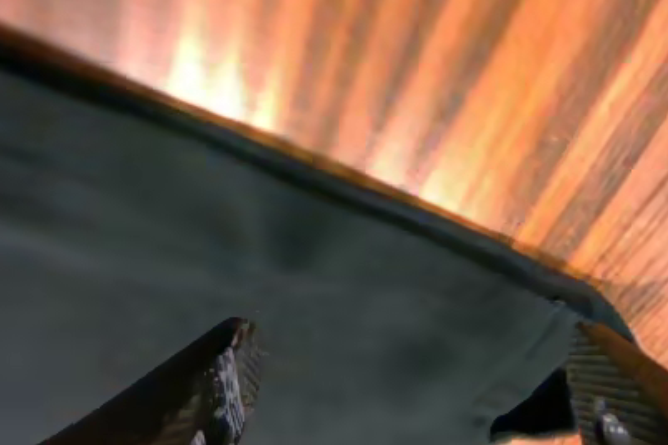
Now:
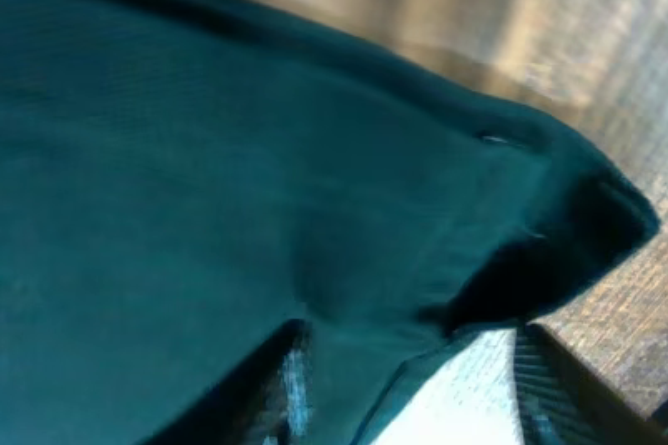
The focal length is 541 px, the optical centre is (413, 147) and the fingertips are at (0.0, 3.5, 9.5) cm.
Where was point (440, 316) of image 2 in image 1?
[489, 423]
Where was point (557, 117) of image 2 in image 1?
[603, 293]
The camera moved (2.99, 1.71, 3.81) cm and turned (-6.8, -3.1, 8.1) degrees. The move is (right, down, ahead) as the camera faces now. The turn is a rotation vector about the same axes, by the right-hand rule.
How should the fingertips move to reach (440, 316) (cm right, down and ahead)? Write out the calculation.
In image 1: (489, 423)
Lens distortion: small
Without the rotation = (489, 423) rotated by (6.8, 3.1, -8.1) degrees = (547, 334)
Shift in x = 547 - 440 = 107 px
Pixels from centre = 547 - 413 = 134 px
Depth = (focal length * move right - pixels from centre * move ahead) / shift = (541 * 2.99 - 134 * 3.81) / 107 = (1617.59 - 510.54) / 107 = 1107.05 / 107 = 10.3 cm
Right of the camera = (x - centre x) * depth / focal length = (440 - 413) * 10.3 / 541 = 0.5 cm
Down from the camera = (y - centre y) * depth / focal length = (316 - 147) * 10.3 / 541 = 3.2 cm
Offset = (right, down, depth) - fingertips = (0.5, 3.2, 10.3) - (0.0, 3.5, 9.5) = (0.5, -0.3, 0.8) cm
Would the fingertips close on that exact spot? maybe
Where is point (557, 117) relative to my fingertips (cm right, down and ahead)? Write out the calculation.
In image 1: (603, 293)
Lens distortion: small
Without the rotation = (603, 293) rotated by (6.8, 3.1, -8.1) degrees = (646, 199)
Shift in x = 646 - 557 = 89 px
Pixels from centre = 646 - 413 = 233 px
Depth = (focal length * move right - pixels from centre * move ahead) / shift = (541 * 2.99 - 233 * 3.81) / 89 = (1617.59 - 887.73) / 89 = 729.86 / 89 = 8.2 cm
Right of the camera = (x - centre x) * depth / focal length = (557 - 413) * 8.2 / 541 = 2.2 cm
Down from the camera = (y - centre y) * depth / focal length = (117 - 147) * 8.2 / 541 = -0.5 cm
Offset = (right, down, depth) - fingertips = (2.2, -0.5, 8.2) - (0.0, 3.5, 9.5) = (2.2, -4.0, -1.3) cm
Would the fingertips close on that exact spot? no
